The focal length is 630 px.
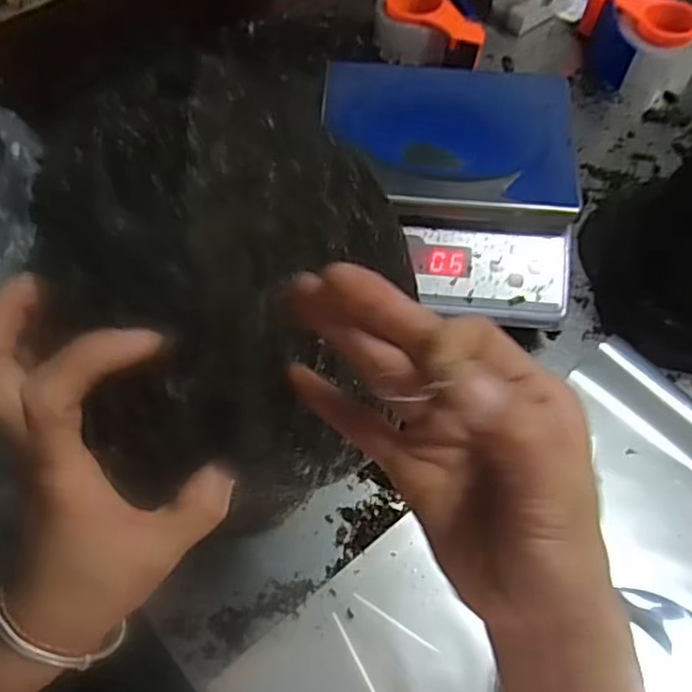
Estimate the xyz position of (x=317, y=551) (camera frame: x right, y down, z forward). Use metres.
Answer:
(-0.028, 0.203, 0.585)

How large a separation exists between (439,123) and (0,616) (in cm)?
64.1

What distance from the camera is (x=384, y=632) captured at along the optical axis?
1.779 ft

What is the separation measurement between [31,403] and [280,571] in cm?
41.6

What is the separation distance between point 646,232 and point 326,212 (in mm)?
531

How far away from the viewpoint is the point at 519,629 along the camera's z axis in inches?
9.26

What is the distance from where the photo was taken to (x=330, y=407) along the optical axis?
0.875 feet

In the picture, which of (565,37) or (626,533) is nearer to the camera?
(626,533)

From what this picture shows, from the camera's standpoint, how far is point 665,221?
70.7cm

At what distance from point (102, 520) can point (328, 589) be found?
1.228 feet

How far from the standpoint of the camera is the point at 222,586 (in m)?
0.56

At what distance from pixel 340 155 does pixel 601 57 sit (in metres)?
0.75

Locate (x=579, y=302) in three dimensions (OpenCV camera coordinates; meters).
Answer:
(0.269, -0.041, 0.763)

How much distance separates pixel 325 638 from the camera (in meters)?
0.54

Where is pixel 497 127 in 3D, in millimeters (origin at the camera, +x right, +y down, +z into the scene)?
(159, -222, 735)

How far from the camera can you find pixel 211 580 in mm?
562

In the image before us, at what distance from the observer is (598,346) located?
72.1cm

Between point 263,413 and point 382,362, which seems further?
point 263,413

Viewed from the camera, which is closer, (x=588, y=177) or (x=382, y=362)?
(x=382, y=362)

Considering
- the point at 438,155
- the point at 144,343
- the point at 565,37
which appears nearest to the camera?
the point at 144,343

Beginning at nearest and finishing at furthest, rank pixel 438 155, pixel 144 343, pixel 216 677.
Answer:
1. pixel 144 343
2. pixel 216 677
3. pixel 438 155

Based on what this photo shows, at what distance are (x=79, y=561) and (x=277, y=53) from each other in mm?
858

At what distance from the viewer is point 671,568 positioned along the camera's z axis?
61.1cm
